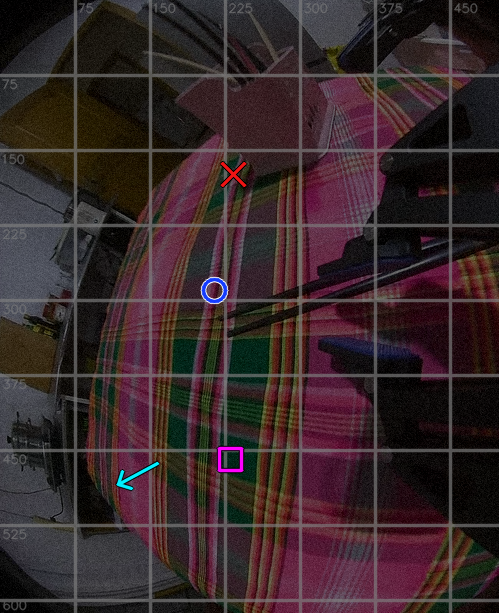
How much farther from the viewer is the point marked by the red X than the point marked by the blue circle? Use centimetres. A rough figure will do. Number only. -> 6
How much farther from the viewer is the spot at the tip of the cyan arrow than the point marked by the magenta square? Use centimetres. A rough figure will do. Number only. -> 8
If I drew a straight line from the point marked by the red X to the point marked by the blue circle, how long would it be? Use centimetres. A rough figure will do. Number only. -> 18
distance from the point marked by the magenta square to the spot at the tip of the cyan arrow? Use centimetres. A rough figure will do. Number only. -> 27
